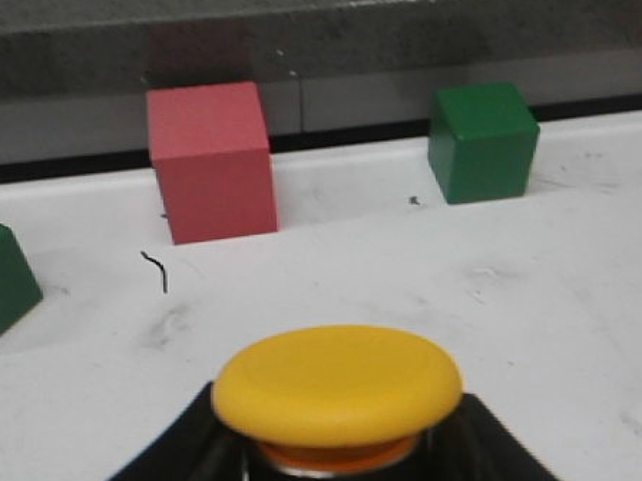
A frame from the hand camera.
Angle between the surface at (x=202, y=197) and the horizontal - 90°
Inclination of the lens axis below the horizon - 44°
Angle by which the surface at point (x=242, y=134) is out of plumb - 88°
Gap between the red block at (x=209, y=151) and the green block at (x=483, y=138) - 97 millimeters
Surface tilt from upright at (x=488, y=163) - 0°
